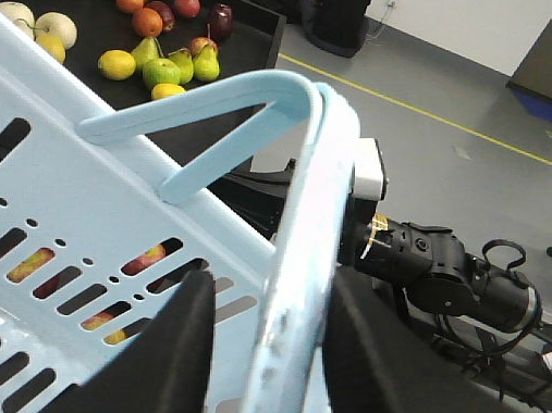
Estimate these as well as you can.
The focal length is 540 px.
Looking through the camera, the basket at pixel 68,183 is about 24 cm away.
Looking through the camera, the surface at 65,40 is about 113 cm away.
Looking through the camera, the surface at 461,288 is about 49 cm away.
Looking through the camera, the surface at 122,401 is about 7 cm away.
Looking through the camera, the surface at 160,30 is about 139 cm away.
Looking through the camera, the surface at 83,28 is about 130 cm away.
